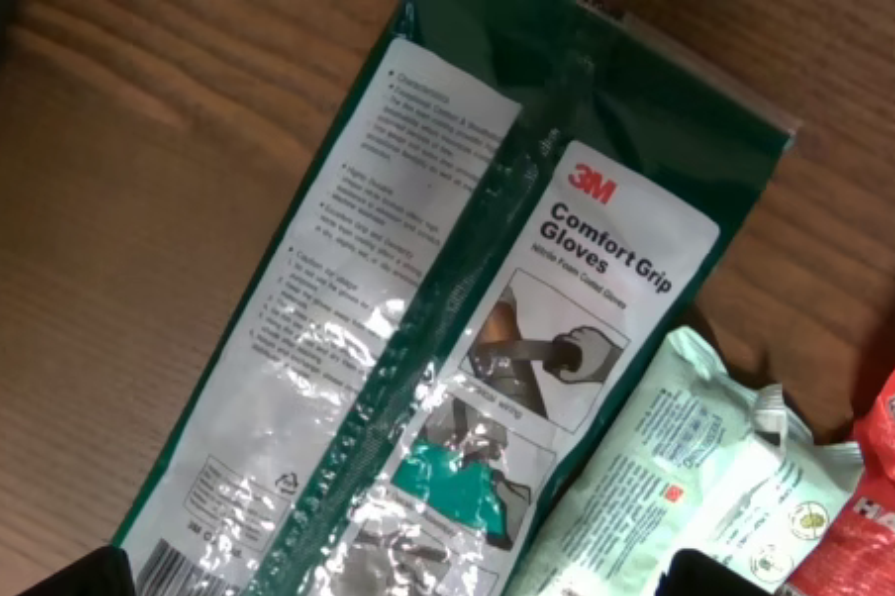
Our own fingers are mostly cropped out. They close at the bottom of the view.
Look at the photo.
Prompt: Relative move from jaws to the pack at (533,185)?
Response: To get to the pack at (533,185): 4.7 cm right, 3.0 cm up and 14.4 cm forward.

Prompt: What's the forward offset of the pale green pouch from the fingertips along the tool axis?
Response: It's 10.3 cm.

